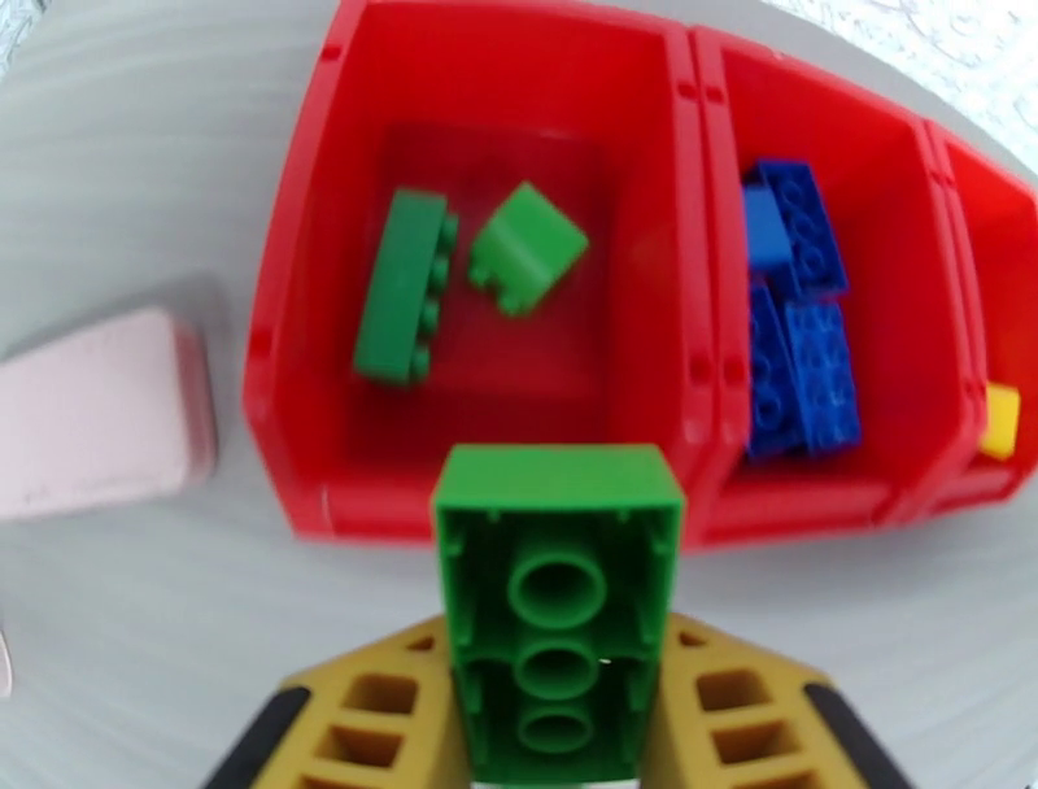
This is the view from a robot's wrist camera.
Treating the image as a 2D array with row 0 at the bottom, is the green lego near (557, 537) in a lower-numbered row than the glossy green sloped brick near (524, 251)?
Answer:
Yes
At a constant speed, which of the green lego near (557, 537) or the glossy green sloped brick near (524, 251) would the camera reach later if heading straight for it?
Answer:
The glossy green sloped brick
